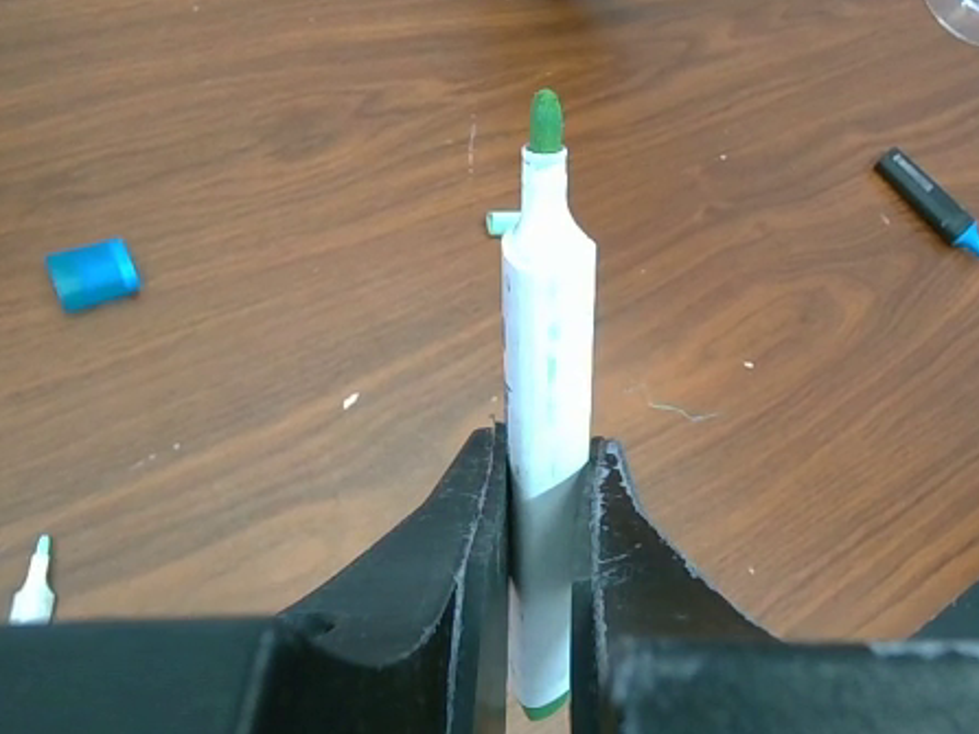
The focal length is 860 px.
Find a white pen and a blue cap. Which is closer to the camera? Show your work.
White pen: at (544, 307), depth ~ 11.0 cm
Blue cap: at (93, 272), depth ~ 35.5 cm
Comparison: 11.0 < 35.5
Closer: white pen
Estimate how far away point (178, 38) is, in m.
0.43
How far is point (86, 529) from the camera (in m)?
0.33
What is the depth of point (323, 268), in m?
0.41
